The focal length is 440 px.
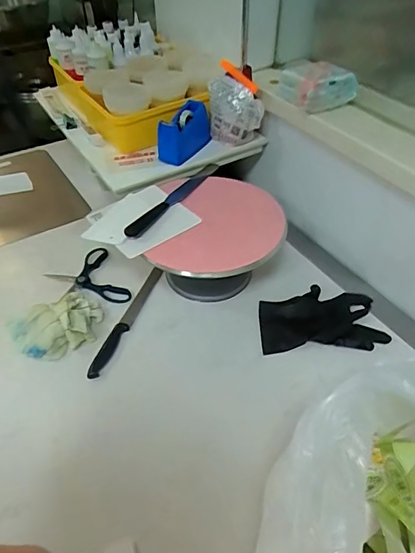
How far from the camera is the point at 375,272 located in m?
0.960

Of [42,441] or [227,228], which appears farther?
[227,228]

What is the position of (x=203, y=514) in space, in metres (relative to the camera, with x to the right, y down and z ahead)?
(-0.006, 0.341, 0.635)

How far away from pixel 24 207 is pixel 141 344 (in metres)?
0.604

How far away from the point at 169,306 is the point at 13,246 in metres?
0.424

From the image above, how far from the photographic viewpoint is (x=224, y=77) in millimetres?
966

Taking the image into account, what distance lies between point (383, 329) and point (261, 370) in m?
0.247

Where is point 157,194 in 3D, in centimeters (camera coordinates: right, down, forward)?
(-9.8, -16.2, 87.5)

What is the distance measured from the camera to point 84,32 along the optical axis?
1.084m

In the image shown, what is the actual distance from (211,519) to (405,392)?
1.168 feet

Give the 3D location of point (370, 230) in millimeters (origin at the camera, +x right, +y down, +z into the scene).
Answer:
(341, -96, 930)

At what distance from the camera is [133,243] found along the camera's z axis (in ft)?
2.543

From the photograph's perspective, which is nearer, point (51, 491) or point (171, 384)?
point (51, 491)

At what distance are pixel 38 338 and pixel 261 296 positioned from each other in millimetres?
415

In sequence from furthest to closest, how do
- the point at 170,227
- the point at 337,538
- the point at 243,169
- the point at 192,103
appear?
the point at 243,169
the point at 192,103
the point at 170,227
the point at 337,538

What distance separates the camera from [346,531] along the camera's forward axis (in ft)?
1.233

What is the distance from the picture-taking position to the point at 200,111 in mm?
950

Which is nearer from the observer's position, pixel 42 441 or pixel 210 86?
pixel 42 441

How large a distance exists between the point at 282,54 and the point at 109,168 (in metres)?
0.492

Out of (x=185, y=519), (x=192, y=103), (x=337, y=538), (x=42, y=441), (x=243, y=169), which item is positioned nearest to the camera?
(x=337, y=538)

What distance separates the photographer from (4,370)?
77.8 centimetres

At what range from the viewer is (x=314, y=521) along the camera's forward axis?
15.21 inches

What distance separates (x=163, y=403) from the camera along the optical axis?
746 mm
